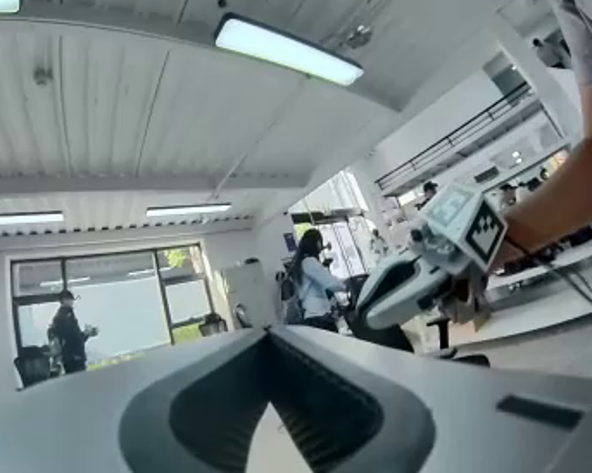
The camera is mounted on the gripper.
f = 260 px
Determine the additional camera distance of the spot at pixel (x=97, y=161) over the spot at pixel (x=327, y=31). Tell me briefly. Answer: 0.51 m.
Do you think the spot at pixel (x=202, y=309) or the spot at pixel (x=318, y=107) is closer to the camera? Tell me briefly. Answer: That would be the spot at pixel (x=318, y=107).
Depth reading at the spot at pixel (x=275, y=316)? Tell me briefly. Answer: 5.58 m from the camera.
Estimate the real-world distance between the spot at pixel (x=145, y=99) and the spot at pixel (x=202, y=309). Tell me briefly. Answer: Somewhere around 4.34 m.
